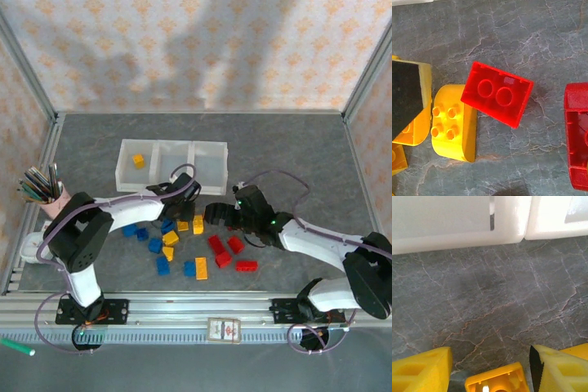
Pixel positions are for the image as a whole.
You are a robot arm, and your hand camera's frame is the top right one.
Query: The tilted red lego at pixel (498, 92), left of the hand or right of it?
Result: Pretty sure it's right.
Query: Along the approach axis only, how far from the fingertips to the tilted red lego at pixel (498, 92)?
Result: That'd be 62mm.
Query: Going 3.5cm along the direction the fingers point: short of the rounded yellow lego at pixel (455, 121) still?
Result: Yes
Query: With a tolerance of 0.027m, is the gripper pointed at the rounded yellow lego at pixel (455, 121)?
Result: No
